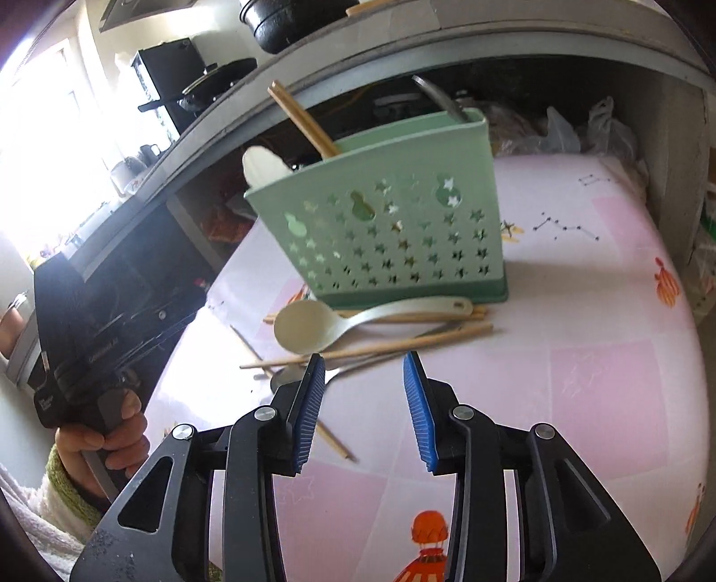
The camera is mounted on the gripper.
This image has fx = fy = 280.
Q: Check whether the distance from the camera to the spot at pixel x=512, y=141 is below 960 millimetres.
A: yes
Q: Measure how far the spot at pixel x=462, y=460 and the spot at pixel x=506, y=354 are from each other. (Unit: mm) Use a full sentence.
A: The 3D distance between the spot at pixel x=462, y=460 and the spot at pixel x=506, y=354 comes to 132 millimetres.
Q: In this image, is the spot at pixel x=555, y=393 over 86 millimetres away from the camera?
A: yes
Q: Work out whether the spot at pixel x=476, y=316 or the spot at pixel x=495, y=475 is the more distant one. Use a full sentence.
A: Checking the spot at pixel x=476, y=316 against the spot at pixel x=495, y=475, the farther from the camera turns out to be the spot at pixel x=476, y=316.
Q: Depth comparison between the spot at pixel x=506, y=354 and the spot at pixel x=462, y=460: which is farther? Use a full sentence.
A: From the camera's viewpoint, the farther of the spot at pixel x=506, y=354 and the spot at pixel x=462, y=460 is the spot at pixel x=506, y=354.
